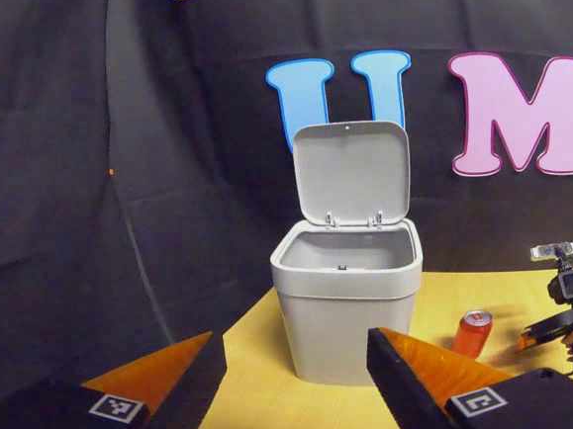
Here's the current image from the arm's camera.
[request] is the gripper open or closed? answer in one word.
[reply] open
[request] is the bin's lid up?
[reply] yes, it's up
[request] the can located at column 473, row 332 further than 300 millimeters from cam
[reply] yes
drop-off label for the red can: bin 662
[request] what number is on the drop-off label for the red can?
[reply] bin 662
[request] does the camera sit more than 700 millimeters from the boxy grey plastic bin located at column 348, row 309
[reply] no
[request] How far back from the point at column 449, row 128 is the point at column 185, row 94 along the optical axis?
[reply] roughly 149 millimeters
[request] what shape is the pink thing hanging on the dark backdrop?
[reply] it's shaped like a capital letter m.
